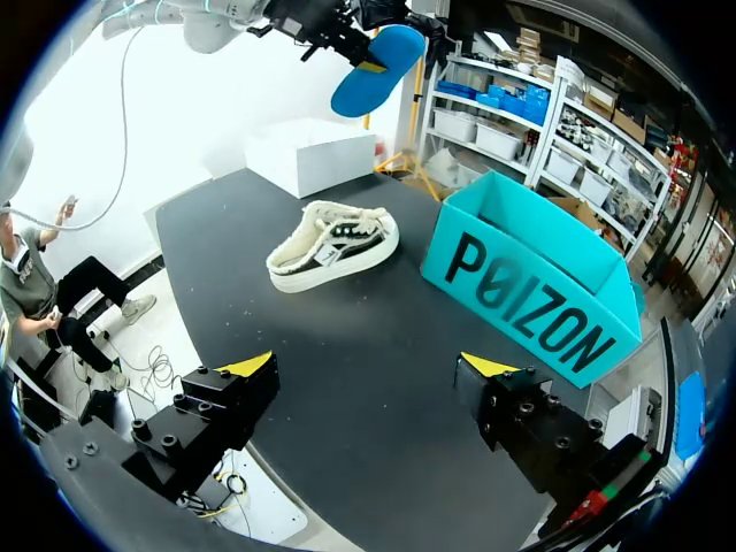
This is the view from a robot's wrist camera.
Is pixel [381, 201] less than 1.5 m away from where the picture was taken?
Yes
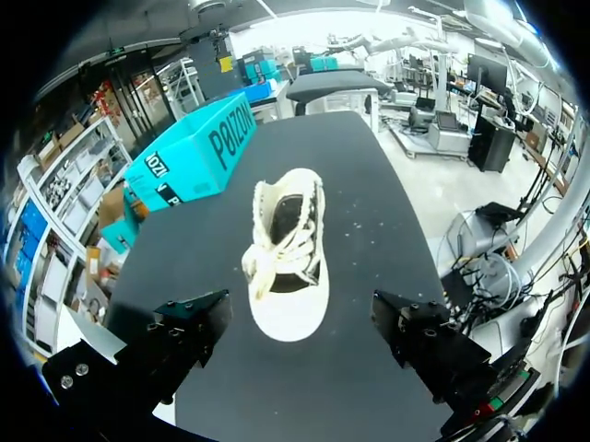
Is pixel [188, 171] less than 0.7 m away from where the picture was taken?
Yes
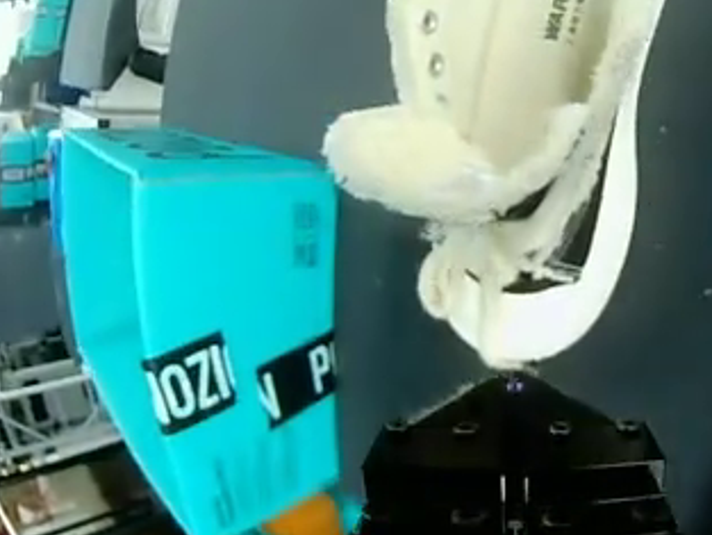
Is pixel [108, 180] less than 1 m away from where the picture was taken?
Yes
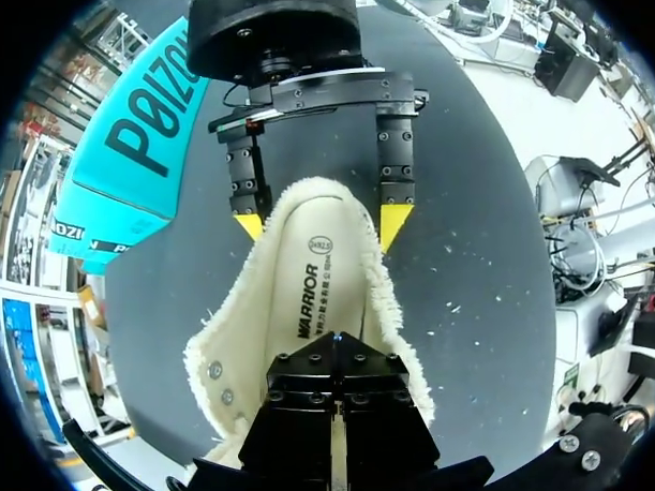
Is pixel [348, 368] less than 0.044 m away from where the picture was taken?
No
